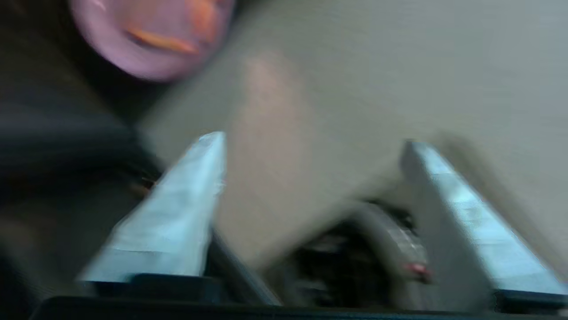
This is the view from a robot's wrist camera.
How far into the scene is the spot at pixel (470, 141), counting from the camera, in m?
The spot at pixel (470, 141) sits about 0.313 m away.
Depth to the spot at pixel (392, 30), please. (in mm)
About 321 mm.
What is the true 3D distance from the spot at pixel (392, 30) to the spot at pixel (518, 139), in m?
About 0.180 m apart.
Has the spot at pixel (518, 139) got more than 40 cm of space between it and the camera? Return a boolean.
False
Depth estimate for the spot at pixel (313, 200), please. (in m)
I'd estimate 0.368 m.
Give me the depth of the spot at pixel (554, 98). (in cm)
The spot at pixel (554, 98) sits about 29.0 cm away.
